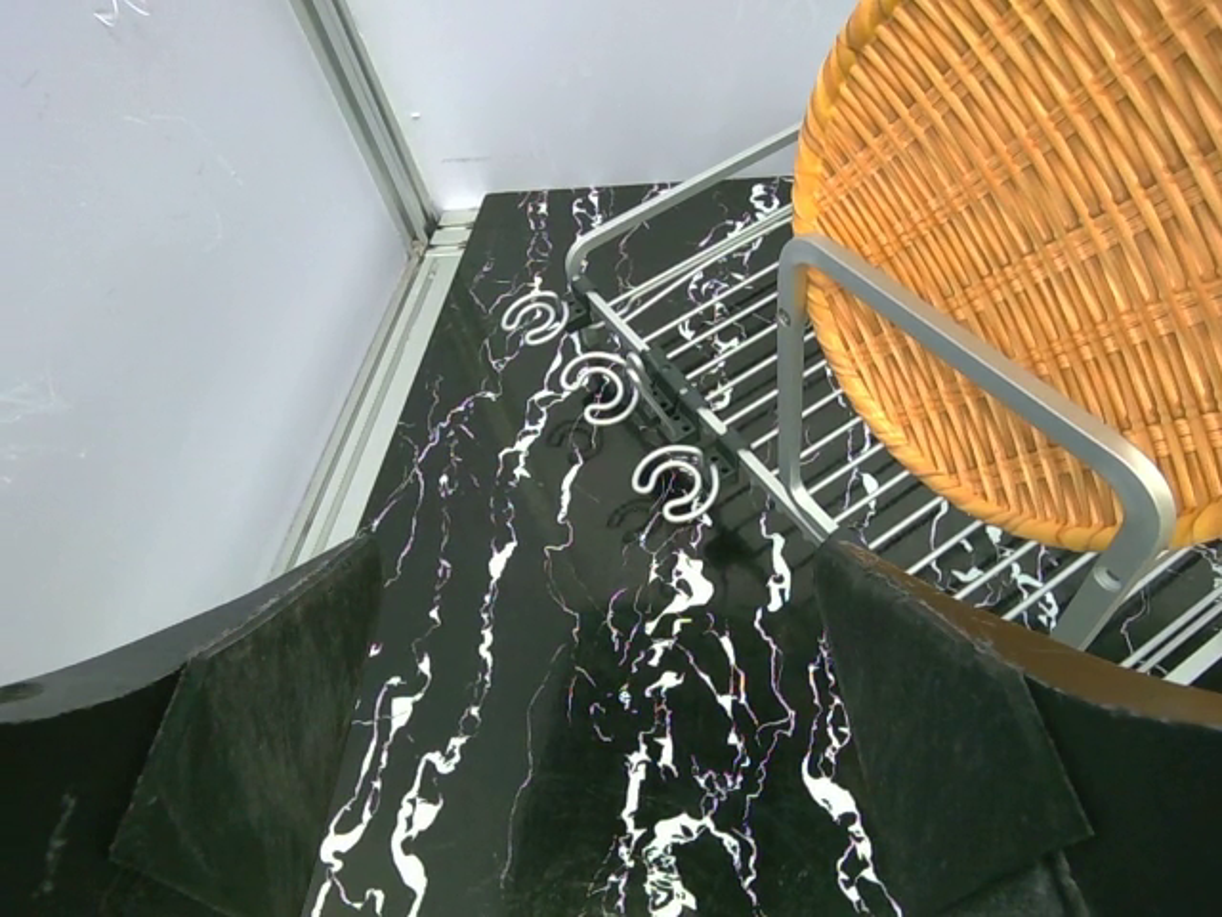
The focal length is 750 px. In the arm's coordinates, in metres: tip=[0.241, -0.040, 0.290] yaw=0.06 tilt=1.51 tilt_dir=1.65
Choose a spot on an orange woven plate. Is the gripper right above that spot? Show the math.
Orange woven plate: at (1012, 153)
Spot straight below the gripper: (703, 835)
Offset right in the picture ≈ 0.112 m
Offset up in the picture ≈ 0.117 m
Picture right, in the arm's axes = (cos(yaw), sin(yaw)) = (cos(0.06), sin(0.06)) = (0.998, 0.060)
Picture up, in the arm's axes = (-sin(yaw), cos(yaw)) = (-0.060, 0.998)
Move = offset right × picture right + offset up × picture up = 0.112 × (0.998, 0.060) + 0.117 × (-0.060, 0.998) = (0.105, 0.123) m
Goal = tip + move = (0.241, -0.040) + (0.105, 0.123) = (0.346, 0.083) m
Distance to move = √(0.105² + 0.123²) = 0.162 m
Lined up (within 0.02 m)? 0.162 ≥ 0.02, so no
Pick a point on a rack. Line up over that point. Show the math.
Rack: at (736, 362)
Spot straight below the gripper: (703, 835)
Offset right in the picture ≈ 0.043 m
Offset up in the picture ≈ 0.319 m
Picture right, in the arm's axes = (cos(yaw), sin(yaw)) = (cos(0.06), sin(0.06)) = (0.998, 0.060)
Picture up, in the arm's axes = (-sin(yaw), cos(yaw)) = (-0.060, 0.998)
Move = offset right × picture right + offset up × picture up = 0.043 × (0.998, 0.060) + 0.319 × (-0.060, 0.998) = (0.024, 0.321) m
Goal = tip + move = (0.241, -0.040) + (0.024, 0.321) = (0.265, 0.281) m
Distance to move = √(0.024² + 0.321²) = 0.322 m
Lined up before the move (within 0.02 m)? 0.322 ≥ 0.02, so no
